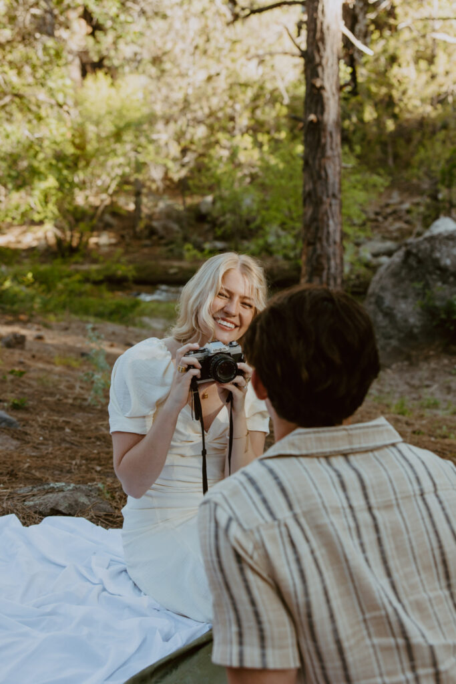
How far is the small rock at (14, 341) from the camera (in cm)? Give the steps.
Endpoints: (0, 340), (25, 342)
Real span ≈ 30.4 cm
Apparent span = sqrt((25 - 0)^2 + (342 - 340)^2) = 25 px
Focal length ≈ 620 px
Depth = focal length * real span / apparent span = 620 * 30.4 / 25 = 753.9 cm
